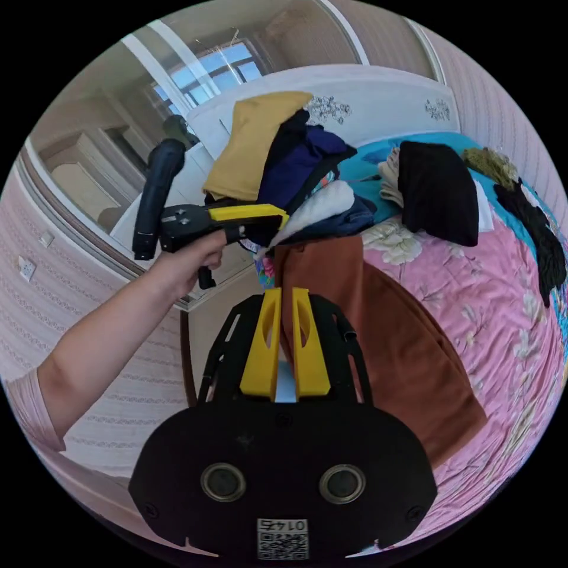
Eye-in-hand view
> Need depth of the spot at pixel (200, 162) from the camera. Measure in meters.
0.598 meters
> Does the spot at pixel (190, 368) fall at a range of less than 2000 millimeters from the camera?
Yep
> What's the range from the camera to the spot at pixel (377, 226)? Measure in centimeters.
39.2 centimeters
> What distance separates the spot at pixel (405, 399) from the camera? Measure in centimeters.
19.7 centimeters
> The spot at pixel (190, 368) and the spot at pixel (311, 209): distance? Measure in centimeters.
134.2 centimeters
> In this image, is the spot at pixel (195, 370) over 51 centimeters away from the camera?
Yep
